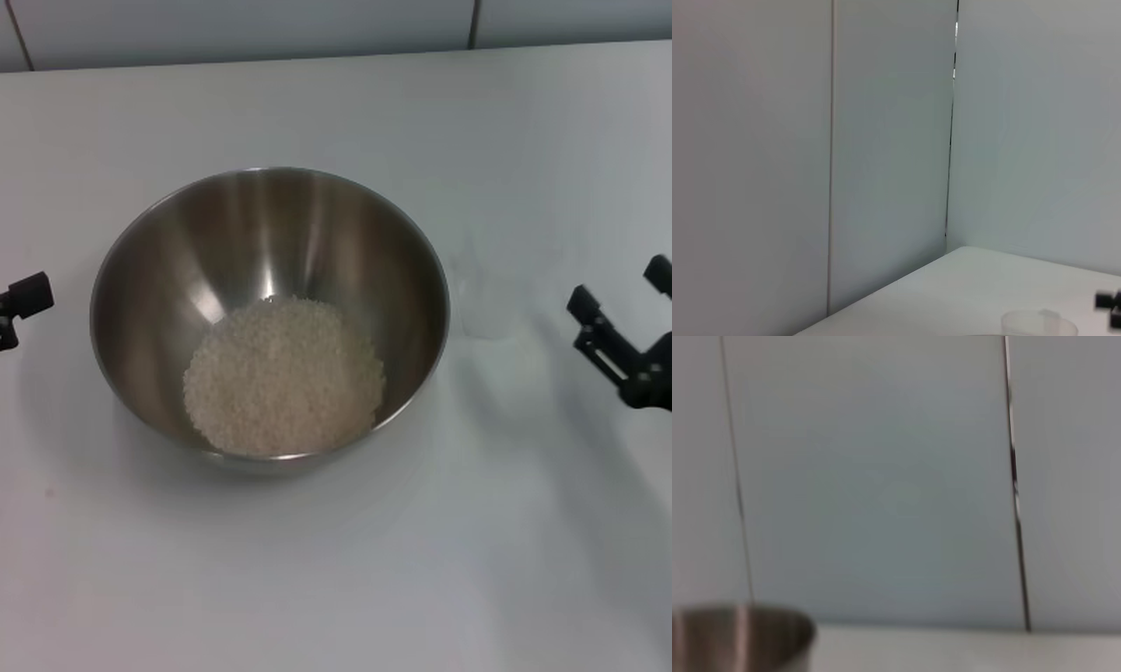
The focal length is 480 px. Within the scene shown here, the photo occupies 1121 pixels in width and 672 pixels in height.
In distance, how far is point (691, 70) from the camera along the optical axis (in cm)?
44.1

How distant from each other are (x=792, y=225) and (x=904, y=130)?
28.9 centimetres

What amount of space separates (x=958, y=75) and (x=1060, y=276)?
415 mm

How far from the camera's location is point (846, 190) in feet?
2.172

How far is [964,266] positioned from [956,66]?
384mm

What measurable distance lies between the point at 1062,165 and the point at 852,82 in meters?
0.431

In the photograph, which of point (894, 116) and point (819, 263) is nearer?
point (819, 263)

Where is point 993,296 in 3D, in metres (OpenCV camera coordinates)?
(0.145, 0.191, 0.726)

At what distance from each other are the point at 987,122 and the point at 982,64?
11.0 cm

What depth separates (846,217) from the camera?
67.0 centimetres

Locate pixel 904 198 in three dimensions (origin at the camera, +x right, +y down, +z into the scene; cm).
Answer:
(1.4, 5.2, 81.7)

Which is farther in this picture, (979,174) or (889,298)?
(979,174)

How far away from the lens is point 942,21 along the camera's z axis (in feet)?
2.877

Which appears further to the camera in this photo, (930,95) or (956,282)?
(930,95)

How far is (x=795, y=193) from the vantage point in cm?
57.5

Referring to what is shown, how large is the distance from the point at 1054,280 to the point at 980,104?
1.141 ft

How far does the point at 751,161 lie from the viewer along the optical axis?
512 millimetres

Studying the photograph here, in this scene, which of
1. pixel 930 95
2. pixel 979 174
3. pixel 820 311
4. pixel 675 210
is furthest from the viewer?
pixel 979 174

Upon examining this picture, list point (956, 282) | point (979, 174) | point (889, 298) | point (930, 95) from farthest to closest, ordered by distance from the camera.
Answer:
1. point (979, 174)
2. point (930, 95)
3. point (956, 282)
4. point (889, 298)

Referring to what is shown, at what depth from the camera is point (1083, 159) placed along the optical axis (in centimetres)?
85.2

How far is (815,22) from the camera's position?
0.579m

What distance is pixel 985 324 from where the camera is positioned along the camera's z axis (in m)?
0.631

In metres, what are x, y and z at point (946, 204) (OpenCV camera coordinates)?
(0.103, 0.074, 0.985)
